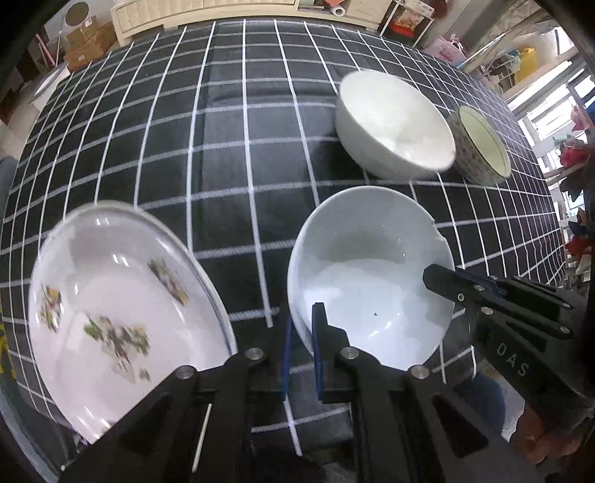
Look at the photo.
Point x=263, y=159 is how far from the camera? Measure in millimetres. Close to 180 millimetres.
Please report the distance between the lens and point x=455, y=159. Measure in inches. Maybe 7.9 inches.
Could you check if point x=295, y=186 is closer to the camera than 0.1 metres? No
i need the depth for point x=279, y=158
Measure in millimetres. Roughly 183 millimetres.
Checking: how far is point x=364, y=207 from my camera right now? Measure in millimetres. Maybe 147 millimetres.
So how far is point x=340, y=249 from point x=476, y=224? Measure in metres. Approximately 0.201 metres.
